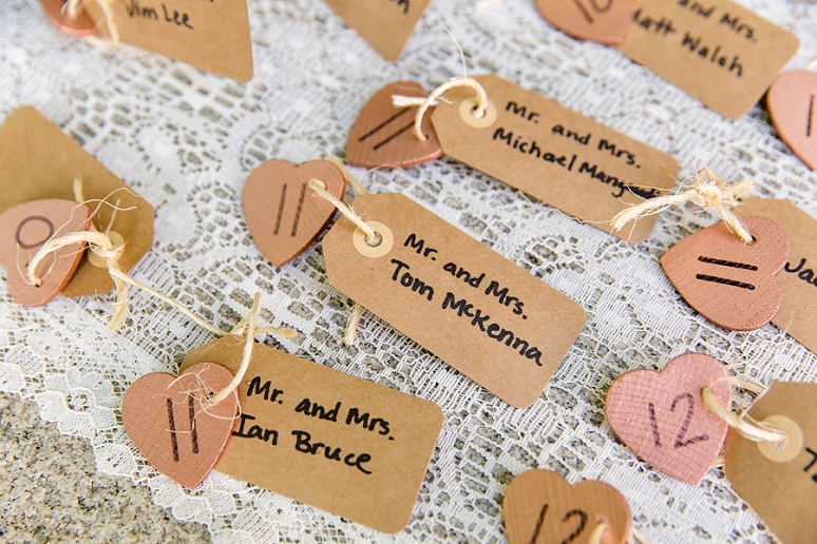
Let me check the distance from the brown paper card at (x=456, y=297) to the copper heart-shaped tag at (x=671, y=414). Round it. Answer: Estimated: 7 cm.
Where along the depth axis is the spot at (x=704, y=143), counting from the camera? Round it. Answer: 26 cm.
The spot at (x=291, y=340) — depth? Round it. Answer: About 24 cm.
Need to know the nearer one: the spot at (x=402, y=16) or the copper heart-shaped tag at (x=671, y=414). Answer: The nearer one is the copper heart-shaped tag at (x=671, y=414).
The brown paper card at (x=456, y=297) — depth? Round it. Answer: The depth is 23 cm.
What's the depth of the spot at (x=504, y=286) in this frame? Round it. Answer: Maybe 23 cm.
